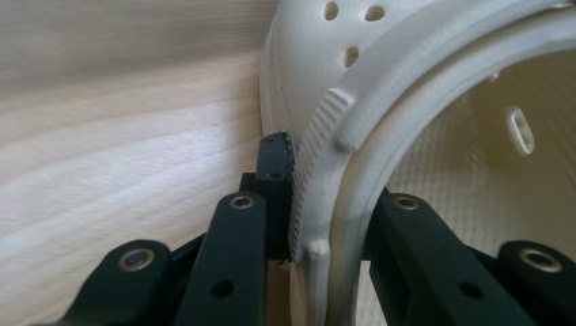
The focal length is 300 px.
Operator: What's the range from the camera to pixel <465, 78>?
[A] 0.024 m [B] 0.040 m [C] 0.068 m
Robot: C
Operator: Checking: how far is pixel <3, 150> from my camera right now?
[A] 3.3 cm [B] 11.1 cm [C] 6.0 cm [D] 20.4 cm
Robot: B
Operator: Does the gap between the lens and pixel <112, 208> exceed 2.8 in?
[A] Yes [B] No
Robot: A
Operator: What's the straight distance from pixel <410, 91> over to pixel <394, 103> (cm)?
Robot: 0.5 cm
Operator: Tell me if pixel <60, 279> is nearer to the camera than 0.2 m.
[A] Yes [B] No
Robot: A
